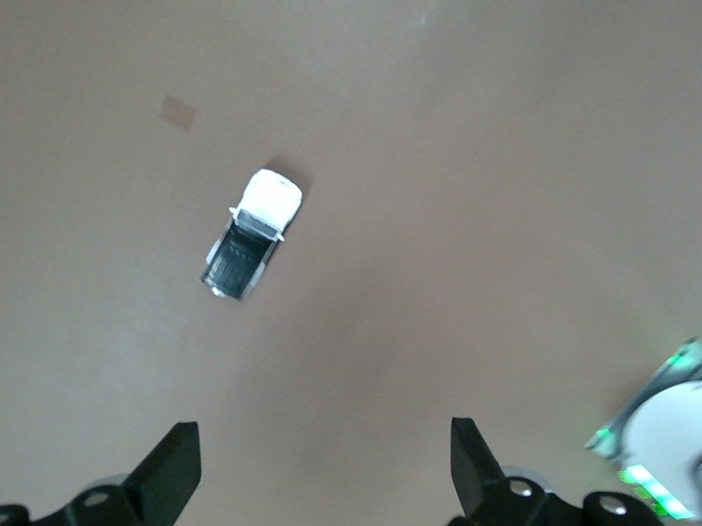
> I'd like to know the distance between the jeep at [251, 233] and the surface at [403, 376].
approximately 25.1 cm
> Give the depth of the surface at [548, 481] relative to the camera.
approximately 58.9 cm
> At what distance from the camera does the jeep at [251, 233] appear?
approximately 40.8 cm
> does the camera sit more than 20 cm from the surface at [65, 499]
yes
